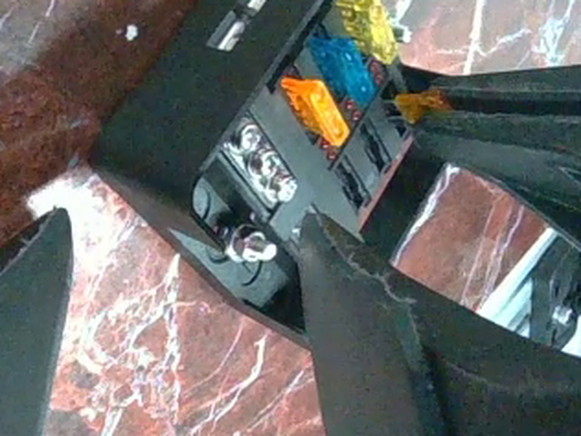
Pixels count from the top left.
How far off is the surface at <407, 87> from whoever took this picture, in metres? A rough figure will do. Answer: Roughly 0.21 metres from the viewpoint.
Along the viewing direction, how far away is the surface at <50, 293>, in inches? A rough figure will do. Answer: I'd estimate 5 inches.
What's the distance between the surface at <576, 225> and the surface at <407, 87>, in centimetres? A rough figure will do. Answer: Estimated: 6 centimetres.
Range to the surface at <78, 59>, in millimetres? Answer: I'd estimate 142 millimetres.
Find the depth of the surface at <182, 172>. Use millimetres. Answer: About 135 millimetres from the camera.
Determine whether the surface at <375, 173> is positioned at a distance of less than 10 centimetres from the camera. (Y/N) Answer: N.
